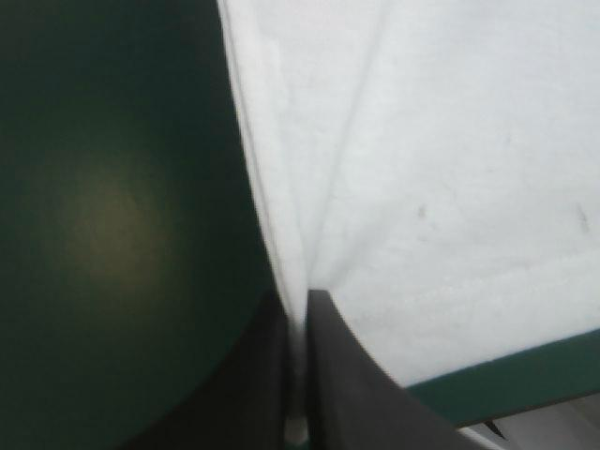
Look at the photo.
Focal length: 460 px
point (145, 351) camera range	21 centimetres
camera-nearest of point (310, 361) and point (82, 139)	Point (310, 361)
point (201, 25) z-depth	20 centimetres
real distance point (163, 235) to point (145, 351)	5 centimetres
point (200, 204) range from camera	21 centimetres
